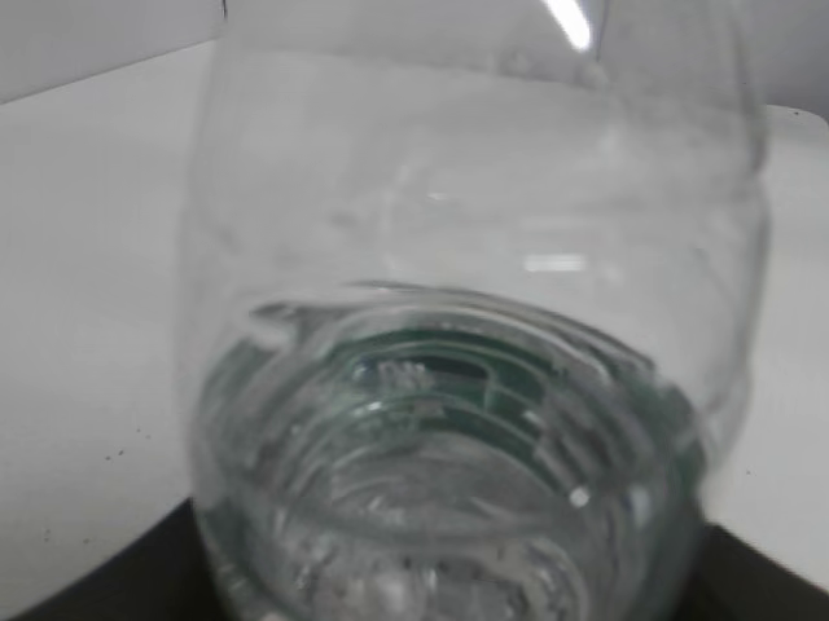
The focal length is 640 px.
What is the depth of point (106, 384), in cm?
21.2
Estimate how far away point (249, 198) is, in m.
0.333
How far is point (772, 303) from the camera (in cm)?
28.5
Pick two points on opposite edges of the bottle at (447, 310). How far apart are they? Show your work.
True span: about 24.4 cm
Edges: (180, 310), (757, 310)
Apparent span = 757 - 180 = 577 px
